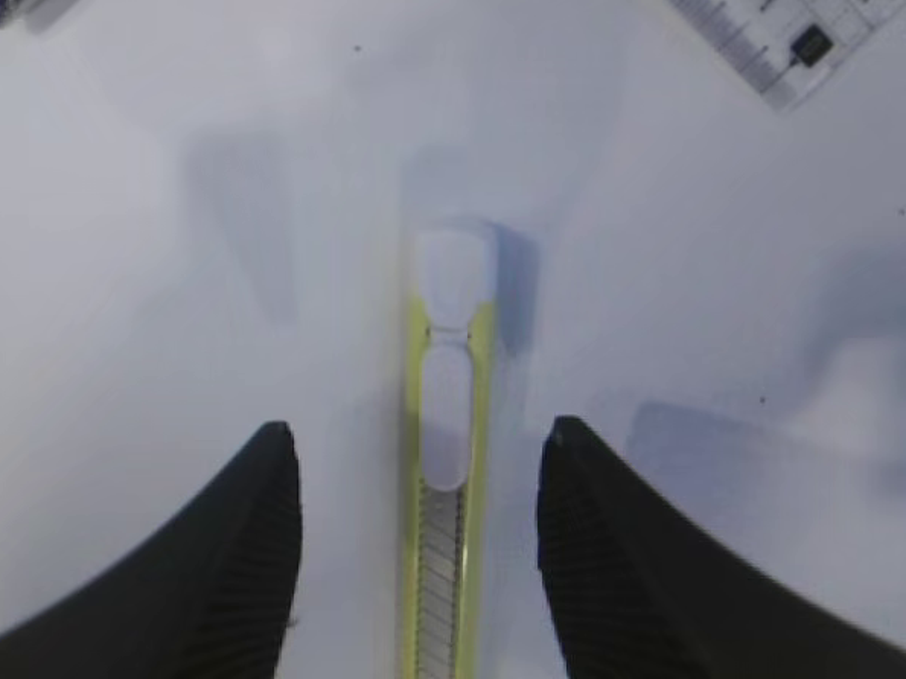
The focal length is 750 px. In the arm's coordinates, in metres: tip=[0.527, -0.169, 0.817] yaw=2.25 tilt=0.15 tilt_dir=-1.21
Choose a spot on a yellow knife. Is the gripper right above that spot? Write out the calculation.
Yellow knife: pixel (445, 452)
Spot straight below the gripper: (421, 409)
Gap right in the image ≈ 0.004 m
Gap up in the image ≈ -0.007 m
Image right, in the arm's axes = (cos(yaw), sin(yaw)) = (cos(2.25), sin(2.25)) = (-0.628, 0.778)
Image up, in the arm's axes = (-sin(yaw), cos(yaw)) = (-0.778, -0.628)
Move = gap right · image right + gap up · image up = 0.004 · (-0.628, 0.778) + (-0.007) · (-0.778, -0.628) = (0.003, 0.008) m
Goal = tip + move = (0.527, -0.169) + (0.003, 0.008) = (0.530, -0.161) m
Length of the move = √(0.003² + 0.008²) = 0.009 m
Lined up (within 0.02 m)? 0.009 < 0.02, so yes
